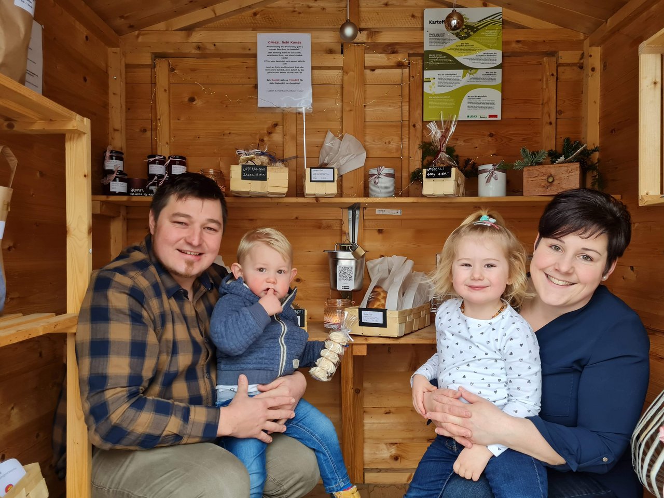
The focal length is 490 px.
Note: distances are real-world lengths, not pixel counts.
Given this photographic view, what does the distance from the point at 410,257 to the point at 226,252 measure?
0.97m

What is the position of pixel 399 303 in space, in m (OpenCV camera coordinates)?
(0.31, 0.25, 2.21)

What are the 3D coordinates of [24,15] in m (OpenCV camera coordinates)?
(-0.77, -0.58, 1.21)

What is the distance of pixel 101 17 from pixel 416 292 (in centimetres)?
200

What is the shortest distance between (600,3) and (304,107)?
4.77 feet

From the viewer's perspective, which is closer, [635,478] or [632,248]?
[635,478]

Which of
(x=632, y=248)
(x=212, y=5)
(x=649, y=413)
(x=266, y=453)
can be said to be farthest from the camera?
(x=212, y=5)

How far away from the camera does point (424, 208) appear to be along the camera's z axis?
2.57 meters

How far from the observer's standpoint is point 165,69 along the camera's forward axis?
2527 mm

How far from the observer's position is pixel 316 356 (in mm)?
1853

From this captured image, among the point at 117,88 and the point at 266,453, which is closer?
the point at 266,453

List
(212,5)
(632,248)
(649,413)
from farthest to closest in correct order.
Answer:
(212,5)
(632,248)
(649,413)

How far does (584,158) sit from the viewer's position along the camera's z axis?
88.9 inches

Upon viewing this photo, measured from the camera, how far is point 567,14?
2371 mm

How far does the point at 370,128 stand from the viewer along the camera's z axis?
2.57m

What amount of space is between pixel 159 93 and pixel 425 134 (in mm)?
1406

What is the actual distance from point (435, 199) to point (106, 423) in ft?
5.31

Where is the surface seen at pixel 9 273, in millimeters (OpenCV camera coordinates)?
(-1116, 83, 1684)

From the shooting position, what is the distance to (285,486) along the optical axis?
1639mm

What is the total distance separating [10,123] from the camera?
136 centimetres

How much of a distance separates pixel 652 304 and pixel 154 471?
190 centimetres

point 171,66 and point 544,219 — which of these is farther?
point 171,66

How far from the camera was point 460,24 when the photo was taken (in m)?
2.24
